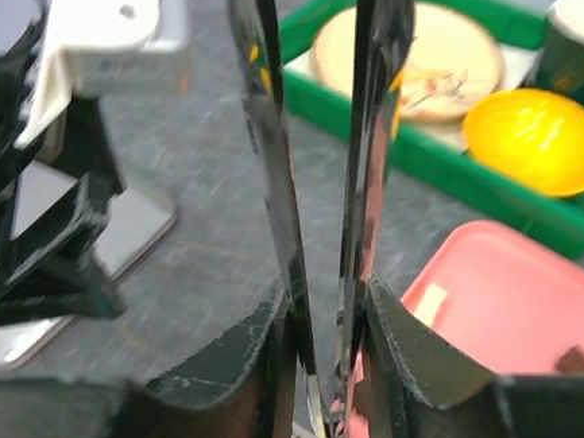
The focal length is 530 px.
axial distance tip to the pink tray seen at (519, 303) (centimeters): 13.0
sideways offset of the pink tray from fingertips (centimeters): right by 14.7
